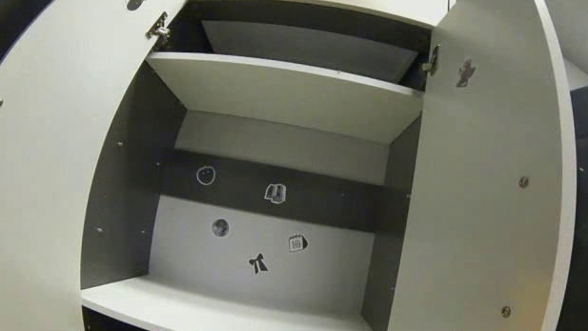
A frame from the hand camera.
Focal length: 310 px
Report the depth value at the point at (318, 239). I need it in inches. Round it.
22
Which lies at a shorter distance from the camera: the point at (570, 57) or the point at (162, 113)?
point at (162, 113)
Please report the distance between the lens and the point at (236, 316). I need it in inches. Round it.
17
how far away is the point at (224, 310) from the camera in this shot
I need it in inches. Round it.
18
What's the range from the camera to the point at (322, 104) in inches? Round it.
20
